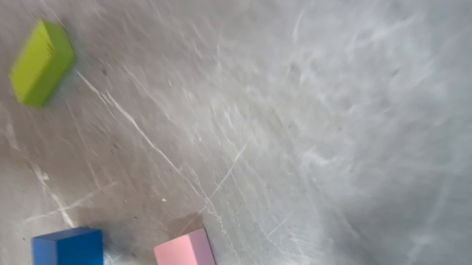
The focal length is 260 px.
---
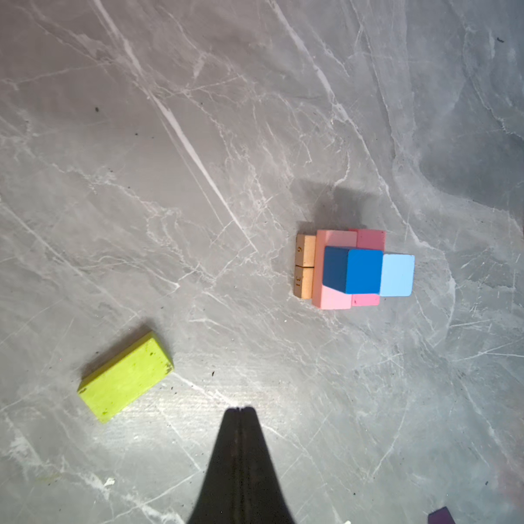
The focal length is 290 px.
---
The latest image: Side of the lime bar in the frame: left.
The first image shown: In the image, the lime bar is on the left.
